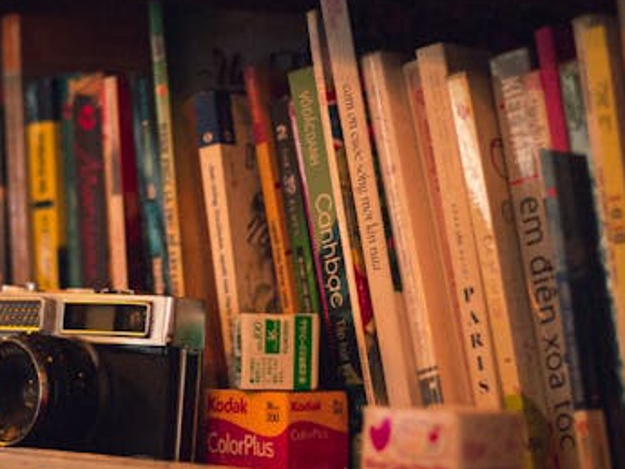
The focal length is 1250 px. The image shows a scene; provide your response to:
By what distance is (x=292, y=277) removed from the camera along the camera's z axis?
885mm

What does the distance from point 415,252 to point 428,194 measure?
4 centimetres

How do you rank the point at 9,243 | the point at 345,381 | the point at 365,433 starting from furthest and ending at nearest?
the point at 9,243 → the point at 345,381 → the point at 365,433

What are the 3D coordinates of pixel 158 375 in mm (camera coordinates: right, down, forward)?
(-105, 97, 845)

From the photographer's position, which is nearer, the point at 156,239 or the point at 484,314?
the point at 484,314

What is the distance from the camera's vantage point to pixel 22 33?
3.60 feet

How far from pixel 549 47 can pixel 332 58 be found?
143 mm

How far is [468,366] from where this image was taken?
79cm

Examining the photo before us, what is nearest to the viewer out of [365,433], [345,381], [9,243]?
[365,433]

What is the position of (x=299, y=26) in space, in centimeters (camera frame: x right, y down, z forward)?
(-1, -16, 99)

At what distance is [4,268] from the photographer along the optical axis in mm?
1052

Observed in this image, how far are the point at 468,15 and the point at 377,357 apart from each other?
0.83ft

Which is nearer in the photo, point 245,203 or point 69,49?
point 245,203

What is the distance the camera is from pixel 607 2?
0.96m

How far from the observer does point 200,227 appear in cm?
93

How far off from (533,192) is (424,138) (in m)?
0.08

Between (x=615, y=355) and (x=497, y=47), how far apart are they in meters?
0.25

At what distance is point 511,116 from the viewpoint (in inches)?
30.9

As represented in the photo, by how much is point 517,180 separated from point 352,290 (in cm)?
13

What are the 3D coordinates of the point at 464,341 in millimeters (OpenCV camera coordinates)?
(93, 66, 788)

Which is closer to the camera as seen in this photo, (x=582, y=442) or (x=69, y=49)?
(x=582, y=442)

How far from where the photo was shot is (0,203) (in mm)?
1049

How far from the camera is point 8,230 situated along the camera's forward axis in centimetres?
105
